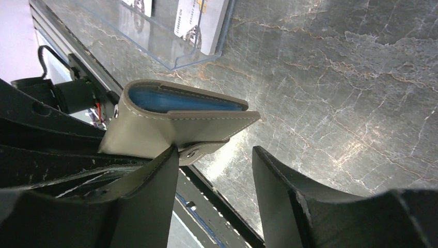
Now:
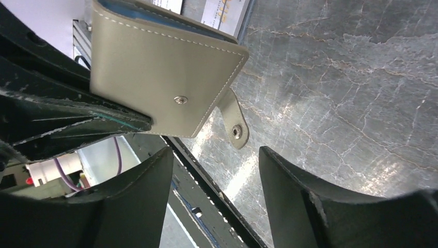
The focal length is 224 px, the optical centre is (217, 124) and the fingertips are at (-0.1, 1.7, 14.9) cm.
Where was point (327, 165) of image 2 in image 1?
[324, 170]
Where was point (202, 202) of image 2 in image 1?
[196, 196]
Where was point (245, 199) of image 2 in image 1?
[239, 197]
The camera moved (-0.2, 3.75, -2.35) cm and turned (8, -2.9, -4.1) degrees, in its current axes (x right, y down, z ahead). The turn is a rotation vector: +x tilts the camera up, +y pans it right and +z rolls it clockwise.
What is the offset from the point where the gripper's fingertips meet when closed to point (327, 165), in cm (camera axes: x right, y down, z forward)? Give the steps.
Match in image 1: (324, 170)
Lens distortion: small
With the camera's turn undone = (324, 170) rotated by (-8, 2.9, 4.1) degrees = (338, 214)
Disparity in y = 214 - 165 = 49 px
Pixels from centre = 214 - 124 = 90 px
Depth = (focal length * move down - pixels from centre * move ahead) / disparity = (224 * 3.75 - 90 * (-2.35)) / 49 = (840 - (-211.5)) / 49 = 1051.5 / 49 = 21.5 cm
Right of the camera = (x - centre x) * depth / focal length = (327 - 217) * 21.5 / 224 = 10.6 cm
Down from the camera = (y - centre y) * depth / focal length = (165 - 124) * 21.5 / 224 = 3.9 cm
Offset = (right, down, depth) - fingertips = (10.6, 3.9, 21.5) - (-0.1, 1.7, 14.9) = (10.7, 2.2, 6.6) cm
Between the fingers? no
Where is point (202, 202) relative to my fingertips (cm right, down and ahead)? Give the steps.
Match in image 1: (196, 196)
Lens distortion: small
With the camera's turn undone = (196, 196) rotated by (-8, 2.9, 4.1) degrees = (200, 231)
Disparity in y = 231 - 202 = 29 px
Pixels from centre = 231 - 124 = 107 px
Depth = (focal length * move down - pixels from centre * move ahead) / disparity = (224 * 3.75 - 107 * (-2.35)) / 29 = (840 - (-251.45)) / 29 = 1091.45 / 29 = 37.6 cm
Right of the camera = (x - centre x) * depth / focal length = (202 - 217) * 37.6 / 224 = -2.5 cm
Down from the camera = (y - centre y) * depth / focal length = (202 - 124) * 37.6 / 224 = 13.1 cm
Offset = (right, down, depth) - fingertips = (-2.5, 13.1, 37.6) - (-0.1, 1.7, 14.9) = (-2.4, 11.4, 22.7) cm
Between the fingers? no
